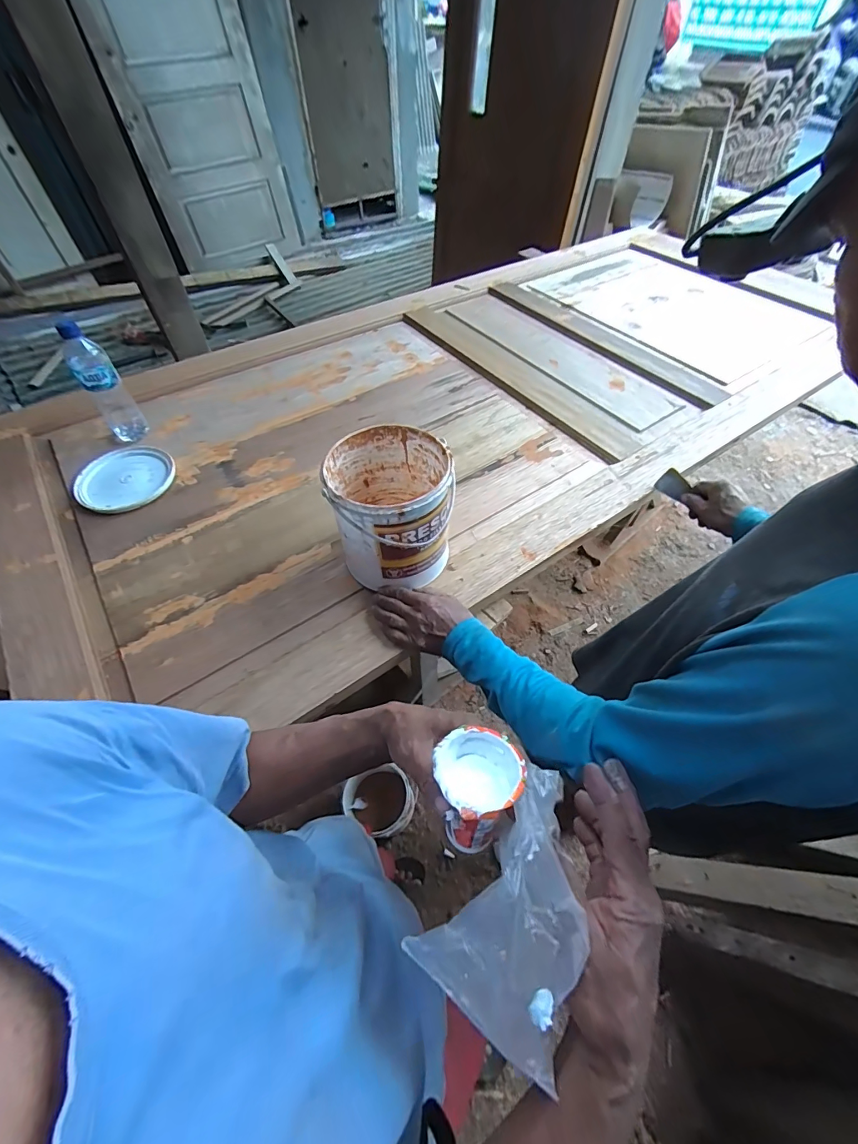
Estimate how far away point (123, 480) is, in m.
0.818
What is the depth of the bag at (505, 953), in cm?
29.1
